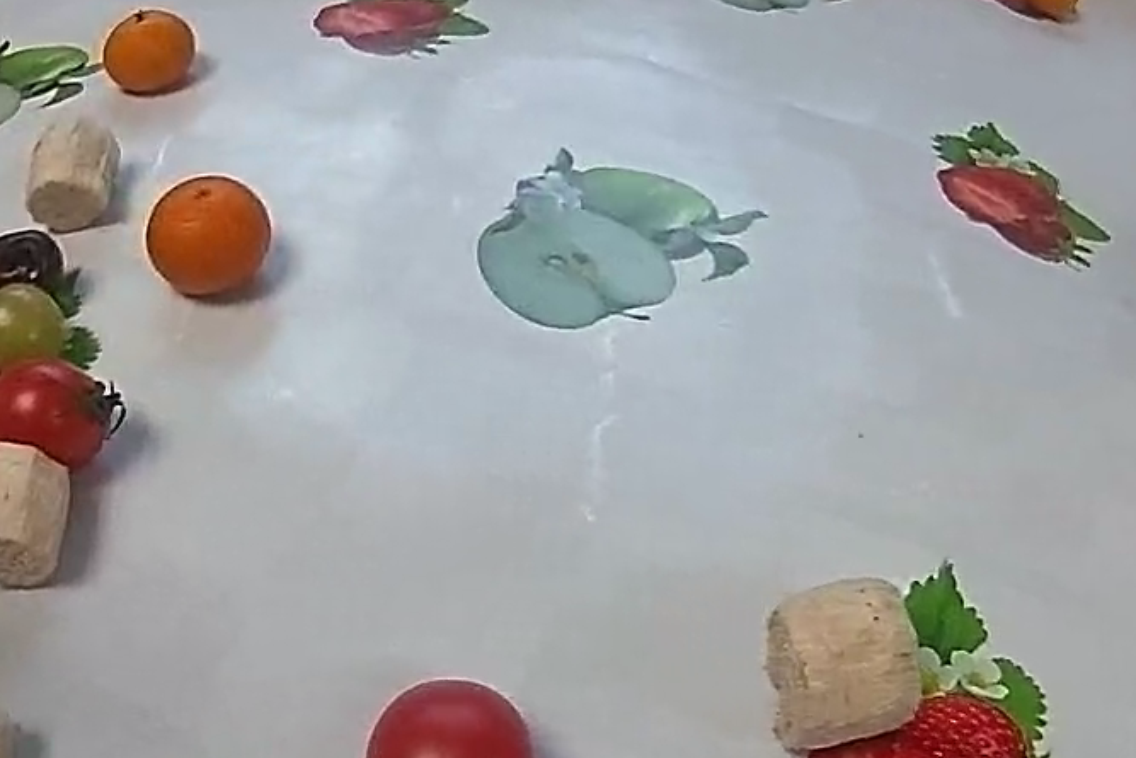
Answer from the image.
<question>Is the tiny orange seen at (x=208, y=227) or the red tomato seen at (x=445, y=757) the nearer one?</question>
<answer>the red tomato</answer>
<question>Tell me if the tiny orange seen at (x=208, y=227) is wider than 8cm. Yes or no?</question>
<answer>no</answer>
